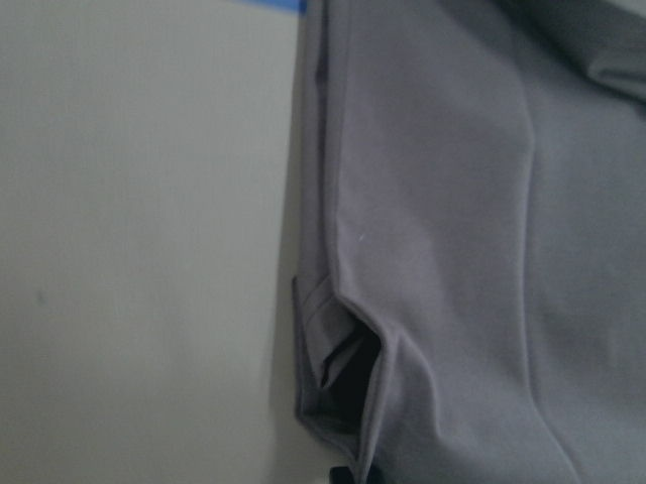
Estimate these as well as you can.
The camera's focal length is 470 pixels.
### I want to know how far the point at (438, 193) is from the camera.
8.5 inches

### What's the range from the camera to the point at (141, 428)?
6.3 inches

### Estimate the camera's range to the point at (171, 242).
7.0 inches

### how far apart the point at (76, 191) and the point at (489, 352)
7.0 inches

### I'm wondering how far the point at (614, 373) is from the point at (171, 242).
8.3 inches

